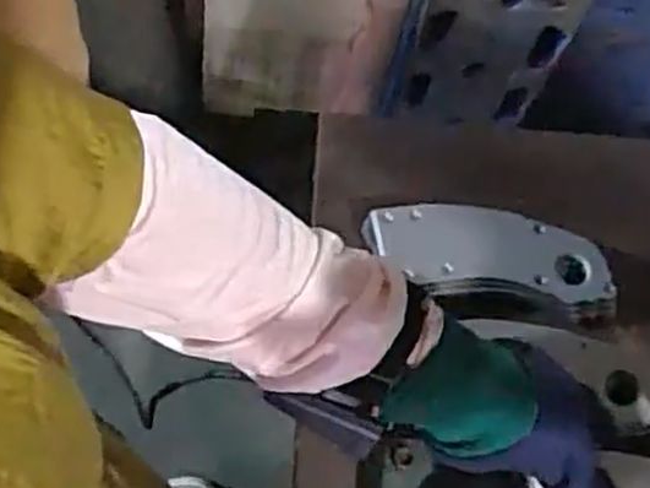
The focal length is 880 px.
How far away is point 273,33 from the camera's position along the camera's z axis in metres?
1.220

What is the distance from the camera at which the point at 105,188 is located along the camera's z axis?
37.5 centimetres

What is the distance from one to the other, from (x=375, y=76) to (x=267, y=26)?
17.6 centimetres

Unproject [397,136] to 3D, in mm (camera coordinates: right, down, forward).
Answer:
(60, -90, 739)

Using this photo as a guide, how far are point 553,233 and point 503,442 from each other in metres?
0.248

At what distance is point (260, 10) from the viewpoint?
1181 millimetres

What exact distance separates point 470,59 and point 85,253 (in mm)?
619

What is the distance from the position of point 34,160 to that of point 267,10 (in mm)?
898

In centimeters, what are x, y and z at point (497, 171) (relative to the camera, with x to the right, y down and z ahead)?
(14.3, -6.0, 73.4)

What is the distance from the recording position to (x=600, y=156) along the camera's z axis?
726 millimetres

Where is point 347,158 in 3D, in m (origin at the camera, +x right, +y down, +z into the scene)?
(0.019, -0.072, 0.749)

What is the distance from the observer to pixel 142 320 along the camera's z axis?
0.423 metres

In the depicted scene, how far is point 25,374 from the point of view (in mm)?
262

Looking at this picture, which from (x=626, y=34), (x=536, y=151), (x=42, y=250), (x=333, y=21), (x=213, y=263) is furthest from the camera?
(x=333, y=21)

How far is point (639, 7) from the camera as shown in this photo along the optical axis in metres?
0.985

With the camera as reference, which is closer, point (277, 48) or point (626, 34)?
point (626, 34)

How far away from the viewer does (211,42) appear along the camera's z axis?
1260 mm

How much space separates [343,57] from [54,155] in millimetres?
951

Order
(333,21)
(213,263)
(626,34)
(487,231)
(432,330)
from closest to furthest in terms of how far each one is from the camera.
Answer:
(213,263) → (432,330) → (487,231) → (626,34) → (333,21)

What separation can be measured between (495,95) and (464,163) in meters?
0.250

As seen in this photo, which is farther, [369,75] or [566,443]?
[369,75]

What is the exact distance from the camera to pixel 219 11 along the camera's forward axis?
3.897 feet
